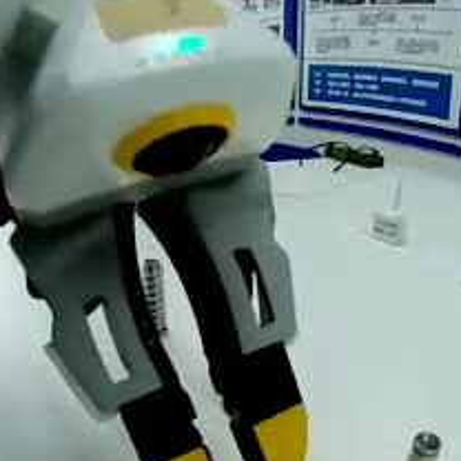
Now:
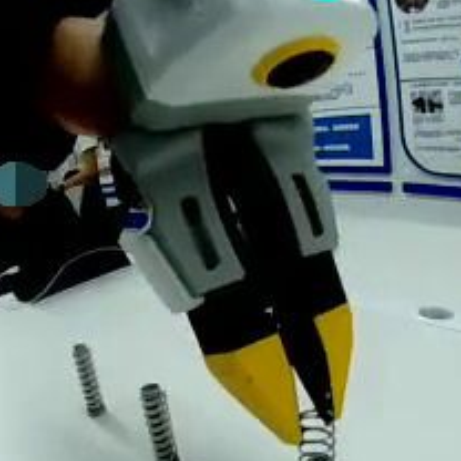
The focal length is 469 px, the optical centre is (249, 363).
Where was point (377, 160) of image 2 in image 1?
[452, 122]
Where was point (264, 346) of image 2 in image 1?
moved
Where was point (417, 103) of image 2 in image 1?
out of view
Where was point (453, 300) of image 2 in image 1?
out of view
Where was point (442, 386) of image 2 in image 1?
out of view
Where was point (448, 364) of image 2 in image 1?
out of view
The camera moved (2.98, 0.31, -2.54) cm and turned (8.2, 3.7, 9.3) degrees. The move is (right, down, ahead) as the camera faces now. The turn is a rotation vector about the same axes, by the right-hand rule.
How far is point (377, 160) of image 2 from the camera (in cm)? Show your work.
In image 1: (452, 122)
Lens distortion: too large to triangulate
Estimated depth: about 217.5 cm
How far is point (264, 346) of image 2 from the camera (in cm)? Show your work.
In image 1: it moved, so can't triangulate
Estimated depth: about 16.3 cm
